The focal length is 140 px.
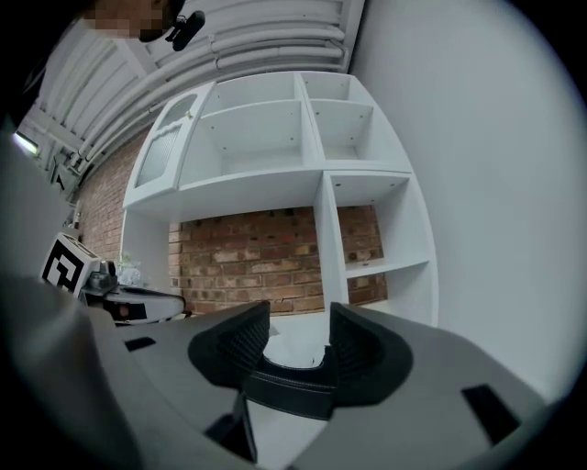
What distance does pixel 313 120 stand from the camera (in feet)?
1.180

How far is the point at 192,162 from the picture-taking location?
37.0 cm

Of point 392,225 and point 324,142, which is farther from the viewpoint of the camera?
point 324,142

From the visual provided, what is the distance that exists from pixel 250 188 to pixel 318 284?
452mm

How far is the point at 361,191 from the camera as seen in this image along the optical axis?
418mm

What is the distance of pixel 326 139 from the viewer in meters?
0.577

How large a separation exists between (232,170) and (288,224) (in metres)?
0.377

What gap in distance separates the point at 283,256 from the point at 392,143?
0.600m

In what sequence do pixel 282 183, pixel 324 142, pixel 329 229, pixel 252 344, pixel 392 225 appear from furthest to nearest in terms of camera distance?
pixel 324 142 > pixel 392 225 > pixel 282 183 > pixel 329 229 > pixel 252 344

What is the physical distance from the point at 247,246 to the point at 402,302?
65.0 cm

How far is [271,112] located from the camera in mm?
415

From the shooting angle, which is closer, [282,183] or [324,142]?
[282,183]

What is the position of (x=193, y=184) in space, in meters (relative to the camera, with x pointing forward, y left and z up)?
(0.318, 0.277, 0.136)

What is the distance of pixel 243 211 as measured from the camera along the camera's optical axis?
54.1 centimetres

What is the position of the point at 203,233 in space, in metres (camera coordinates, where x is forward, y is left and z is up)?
(0.608, 0.452, 0.006)

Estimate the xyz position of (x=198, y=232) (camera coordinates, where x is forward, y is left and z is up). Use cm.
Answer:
(60.9, 48.1, 1.0)

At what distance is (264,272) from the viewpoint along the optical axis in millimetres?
577

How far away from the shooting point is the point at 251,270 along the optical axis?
57.8cm

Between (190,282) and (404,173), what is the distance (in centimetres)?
97.1

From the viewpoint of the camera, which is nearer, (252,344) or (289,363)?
(252,344)

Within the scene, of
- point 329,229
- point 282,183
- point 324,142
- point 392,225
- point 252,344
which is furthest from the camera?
point 324,142

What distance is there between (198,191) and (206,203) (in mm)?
87

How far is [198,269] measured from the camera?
22.75 inches
